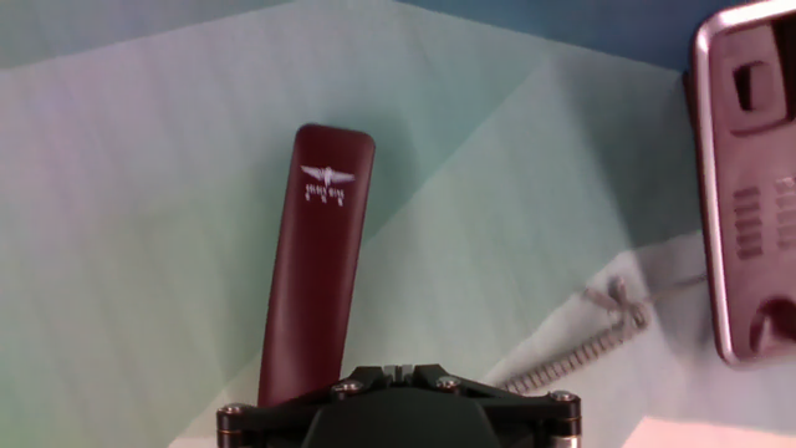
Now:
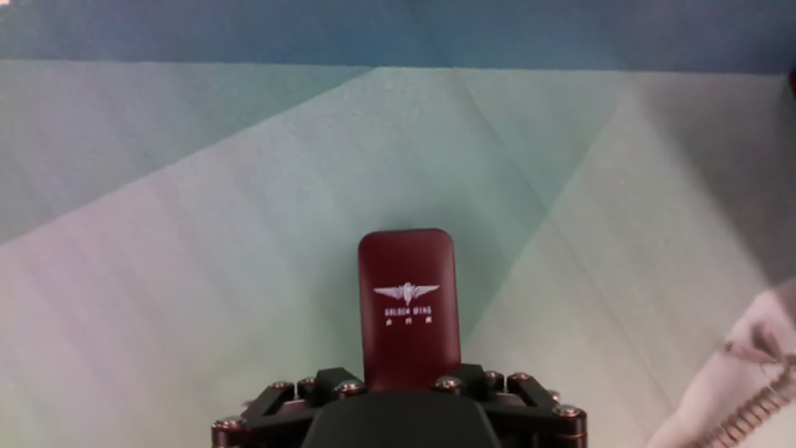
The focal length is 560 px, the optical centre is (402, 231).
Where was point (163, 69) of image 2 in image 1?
out of view
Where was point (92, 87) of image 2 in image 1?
out of view
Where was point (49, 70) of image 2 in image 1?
out of view
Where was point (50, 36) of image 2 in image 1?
out of view
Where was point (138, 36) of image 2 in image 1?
out of view
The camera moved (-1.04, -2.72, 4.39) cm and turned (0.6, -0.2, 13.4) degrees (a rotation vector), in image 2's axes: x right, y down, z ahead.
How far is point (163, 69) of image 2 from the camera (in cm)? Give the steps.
Match in image 1: out of view, so can't triangulate
Depth ≈ 29.2 cm
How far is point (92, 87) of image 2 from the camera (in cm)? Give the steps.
Match in image 1: out of view, so can't triangulate
Depth ≈ 29.2 cm
